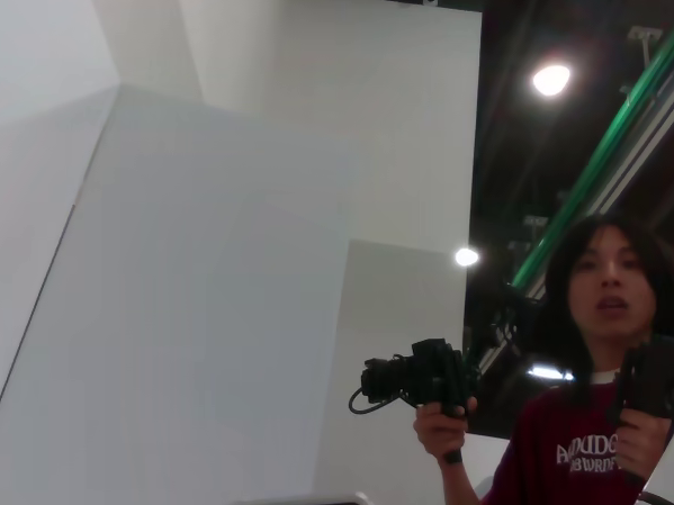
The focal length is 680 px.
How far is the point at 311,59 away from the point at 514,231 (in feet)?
10.666

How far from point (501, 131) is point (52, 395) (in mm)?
3812

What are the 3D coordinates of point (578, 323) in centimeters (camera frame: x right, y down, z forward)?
(41.8, 12.3, 119.6)

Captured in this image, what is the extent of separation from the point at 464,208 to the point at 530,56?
6.421 feet

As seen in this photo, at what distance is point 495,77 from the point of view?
12.727 feet

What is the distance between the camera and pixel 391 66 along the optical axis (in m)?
2.318

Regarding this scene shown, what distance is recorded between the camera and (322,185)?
1.005 metres

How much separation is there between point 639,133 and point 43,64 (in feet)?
10.373

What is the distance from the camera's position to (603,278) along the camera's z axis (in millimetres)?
1169

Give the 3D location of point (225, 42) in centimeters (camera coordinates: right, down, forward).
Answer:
(-26.8, -50.6, 165.9)

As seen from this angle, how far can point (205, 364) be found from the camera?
86.4 centimetres

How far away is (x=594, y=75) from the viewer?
3711 mm

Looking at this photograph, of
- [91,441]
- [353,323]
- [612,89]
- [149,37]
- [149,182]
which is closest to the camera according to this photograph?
[91,441]

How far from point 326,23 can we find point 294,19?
112mm

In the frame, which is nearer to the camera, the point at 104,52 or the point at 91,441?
the point at 91,441

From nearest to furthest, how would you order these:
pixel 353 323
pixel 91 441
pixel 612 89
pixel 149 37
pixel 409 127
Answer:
pixel 91 441 < pixel 149 37 < pixel 353 323 < pixel 409 127 < pixel 612 89

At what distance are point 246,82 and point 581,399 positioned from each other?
1.261 m

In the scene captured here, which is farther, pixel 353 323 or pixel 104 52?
pixel 353 323

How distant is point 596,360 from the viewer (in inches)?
46.43

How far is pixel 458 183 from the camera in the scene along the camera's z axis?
2.122 m

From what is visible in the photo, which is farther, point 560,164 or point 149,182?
point 560,164

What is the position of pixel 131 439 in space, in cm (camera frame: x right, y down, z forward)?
(-24.4, 22.2, 81.3)

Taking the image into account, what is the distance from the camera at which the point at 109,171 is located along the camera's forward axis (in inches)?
37.68
